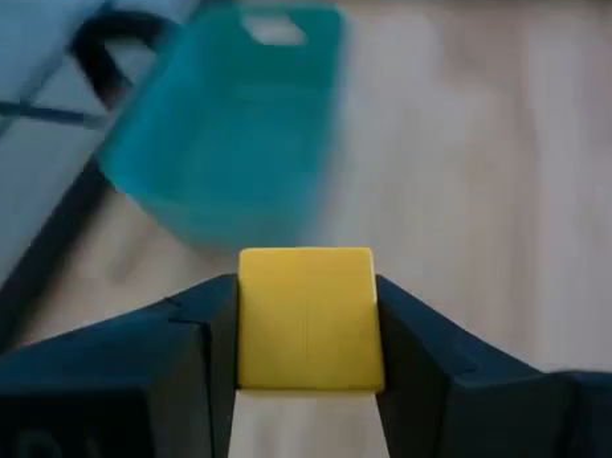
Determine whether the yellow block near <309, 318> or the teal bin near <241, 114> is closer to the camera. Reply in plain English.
The yellow block is closer to the camera.
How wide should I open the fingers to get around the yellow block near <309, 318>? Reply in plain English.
Somewhere near 2.8 cm.
